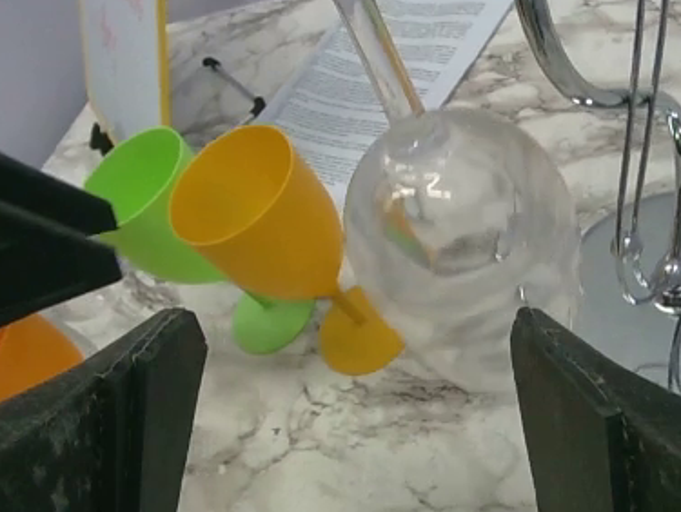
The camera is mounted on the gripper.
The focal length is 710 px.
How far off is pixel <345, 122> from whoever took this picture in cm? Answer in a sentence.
From where the picture was taken, pixel <345, 122> is about 64.7 centimeters away.
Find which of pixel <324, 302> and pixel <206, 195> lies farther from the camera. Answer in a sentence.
Seen from the camera, of pixel <324, 302> and pixel <206, 195> the further one is pixel <324, 302>.
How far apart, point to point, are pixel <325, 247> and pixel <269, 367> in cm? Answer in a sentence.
The vector from pixel <325, 247> to pixel <269, 367> has a length of 16.0 centimeters.
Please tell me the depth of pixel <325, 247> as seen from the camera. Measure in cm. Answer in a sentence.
In this image, the depth of pixel <325, 247> is roughly 40.2 centimeters.
